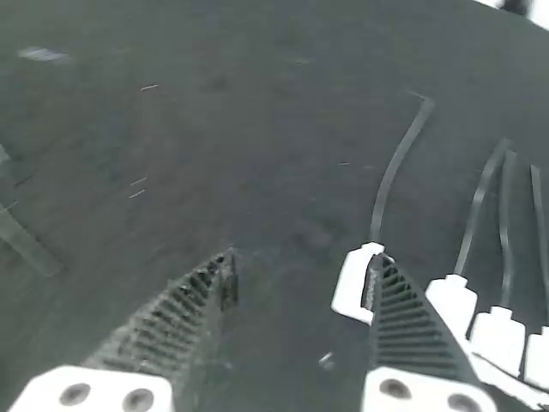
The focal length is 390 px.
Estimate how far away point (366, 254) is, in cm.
30.5
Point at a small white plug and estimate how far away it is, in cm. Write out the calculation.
Position in the image: (354, 283)
Endpoints: (350, 318), (363, 243)
Apparent size = √((363 - 350)² + (318 - 243)²) = 76 px
Physical size ≈ 5.8 cm
Distance = focal length · physical size / apparent size = 390 · 5.8 / 76 = 29.8 cm
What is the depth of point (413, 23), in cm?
32.2
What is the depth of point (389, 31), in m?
0.321
